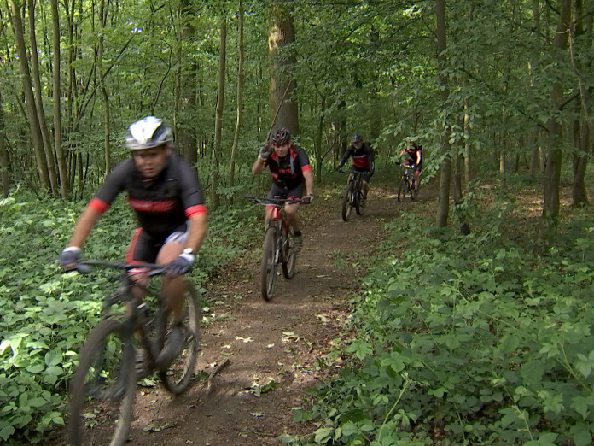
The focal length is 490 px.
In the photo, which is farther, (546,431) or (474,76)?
(474,76)

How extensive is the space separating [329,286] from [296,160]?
1.96 meters

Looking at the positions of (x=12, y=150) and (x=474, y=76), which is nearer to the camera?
(x=474, y=76)

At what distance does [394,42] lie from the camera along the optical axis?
9.39 metres

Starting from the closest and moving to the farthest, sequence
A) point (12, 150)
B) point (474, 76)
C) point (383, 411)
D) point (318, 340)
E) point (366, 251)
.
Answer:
1. point (383, 411)
2. point (318, 340)
3. point (474, 76)
4. point (366, 251)
5. point (12, 150)

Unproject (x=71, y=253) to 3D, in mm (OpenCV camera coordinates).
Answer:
(-1520, 204, 3289)

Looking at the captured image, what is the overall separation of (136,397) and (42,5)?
58.5 ft

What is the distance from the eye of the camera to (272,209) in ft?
22.7

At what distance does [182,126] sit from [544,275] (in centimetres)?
980

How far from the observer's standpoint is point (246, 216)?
480 inches

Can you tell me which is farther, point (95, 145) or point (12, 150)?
point (12, 150)

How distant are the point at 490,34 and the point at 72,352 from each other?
653 cm

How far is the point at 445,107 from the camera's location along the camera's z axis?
7.28 metres

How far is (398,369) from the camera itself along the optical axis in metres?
3.34

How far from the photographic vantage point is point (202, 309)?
654 cm

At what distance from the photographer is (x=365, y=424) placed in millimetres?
3347

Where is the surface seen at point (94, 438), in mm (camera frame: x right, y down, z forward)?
(-1380, 1466, 3331)

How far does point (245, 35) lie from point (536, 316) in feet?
45.4

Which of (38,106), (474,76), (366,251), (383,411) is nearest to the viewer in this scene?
(383,411)

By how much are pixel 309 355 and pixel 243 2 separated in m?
8.29

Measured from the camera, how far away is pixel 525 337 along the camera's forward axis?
11.3 feet

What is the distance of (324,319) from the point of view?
6217 millimetres

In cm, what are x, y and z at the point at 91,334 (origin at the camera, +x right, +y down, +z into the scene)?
(-136, 74, 325)
